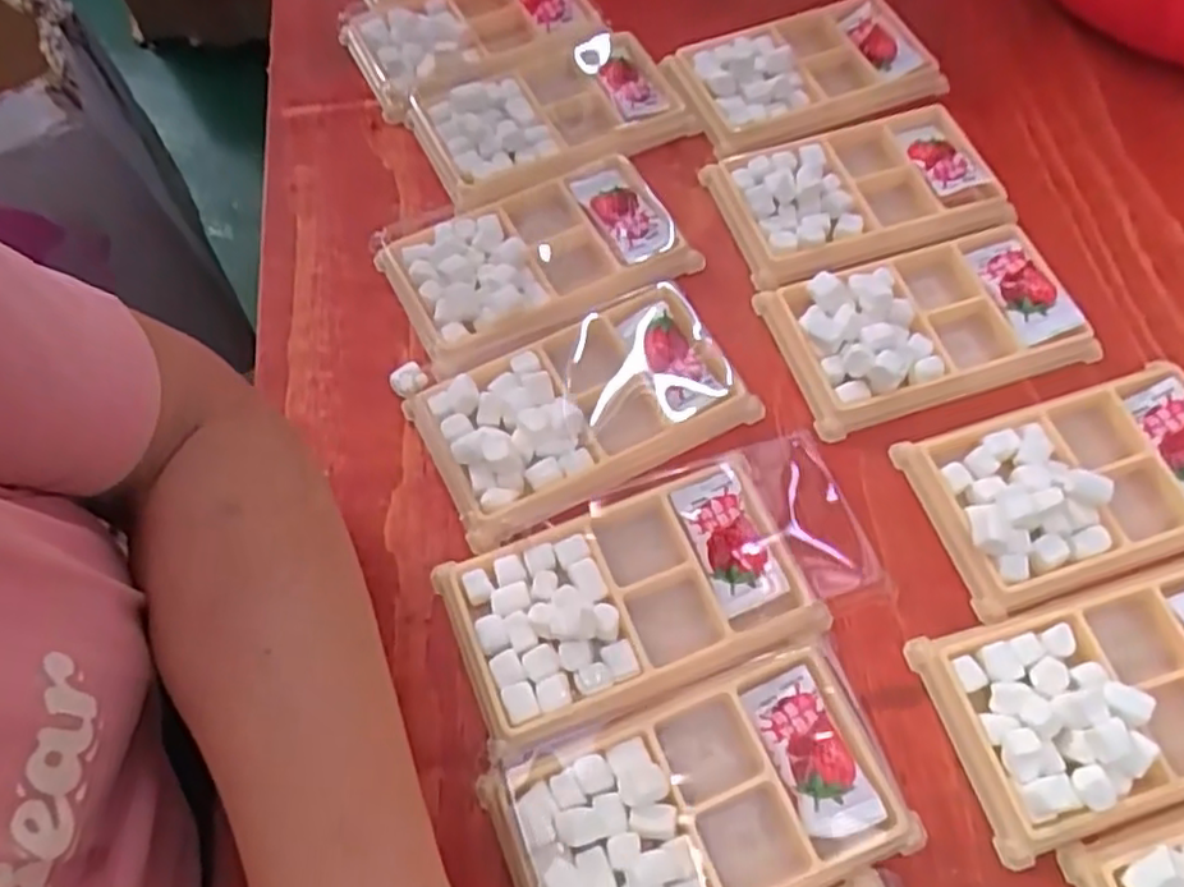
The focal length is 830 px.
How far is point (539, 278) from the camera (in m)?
0.388
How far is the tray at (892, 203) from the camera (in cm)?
41.7
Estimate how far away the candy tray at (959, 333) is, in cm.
37.9
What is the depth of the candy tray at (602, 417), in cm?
35.7
